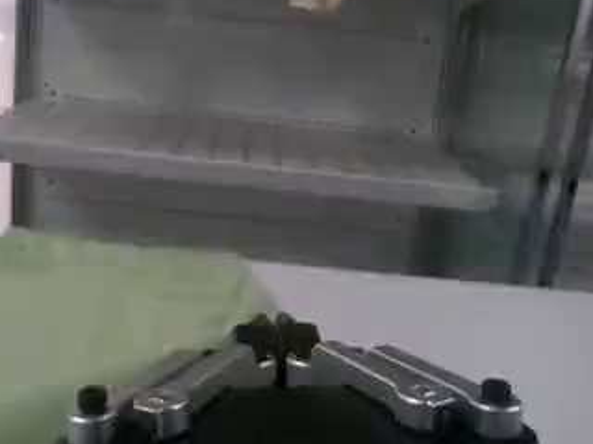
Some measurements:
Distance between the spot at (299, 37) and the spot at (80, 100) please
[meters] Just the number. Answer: 0.48
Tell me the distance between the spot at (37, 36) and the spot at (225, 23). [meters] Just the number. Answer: 0.40
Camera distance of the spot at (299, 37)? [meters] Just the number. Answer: 1.27
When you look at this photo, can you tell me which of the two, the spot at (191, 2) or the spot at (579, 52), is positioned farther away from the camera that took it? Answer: spot at (191, 2)
